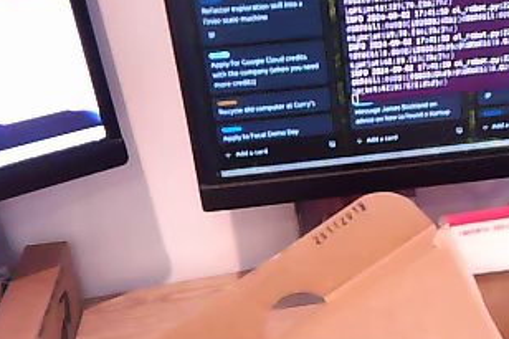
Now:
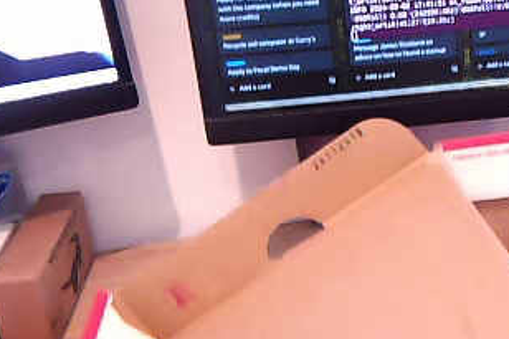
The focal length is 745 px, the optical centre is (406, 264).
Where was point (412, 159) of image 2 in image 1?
[416, 233]
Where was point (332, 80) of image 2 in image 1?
[333, 144]
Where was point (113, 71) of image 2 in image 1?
[100, 129]
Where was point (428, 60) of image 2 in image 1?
[432, 122]
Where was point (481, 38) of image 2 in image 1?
[487, 99]
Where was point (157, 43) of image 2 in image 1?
[146, 92]
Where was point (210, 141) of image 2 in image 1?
[205, 207]
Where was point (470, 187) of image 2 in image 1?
[475, 260]
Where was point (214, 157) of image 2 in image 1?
hidden
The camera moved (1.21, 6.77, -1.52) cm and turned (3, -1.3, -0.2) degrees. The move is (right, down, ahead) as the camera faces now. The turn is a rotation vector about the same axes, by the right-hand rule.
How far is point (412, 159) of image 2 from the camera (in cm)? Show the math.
Match in image 1: (416, 233)
Lens distortion: small
Corrected for the turn = (416, 233) rotated by (-3, 1.3, 0.2) degrees = (433, 272)
Shift in y = 272 − 159 = 113 px
Pixels from centre = 272 − 264 = 8 px
Depth = (focal length × move down − pixels from centre × move ahead) ÷ shift = (745 × 6.77 − 8 × (-1.52)) ÷ 113 = (5043.65 − (-12.16)) ÷ 113 = 5055.81 ÷ 113 = 44.7 cm
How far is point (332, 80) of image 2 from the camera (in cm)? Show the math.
Match in image 1: (333, 144)
Lens distortion: small
Corrected for the turn = (333, 144) rotated by (-3, 1.3, 0.2) degrees = (351, 184)
Shift in y = 184 − 80 = 104 px
Pixels from centre = 184 − 264 = -80 px
Depth = (focal length × move down − pixels from centre × move ahead) ÷ shift = (745 × 6.77 − (-80) × (-1.52)) ÷ 104 = (5043.65 − 121.6) ÷ 104 = 4922.05 ÷ 104 = 47.3 cm
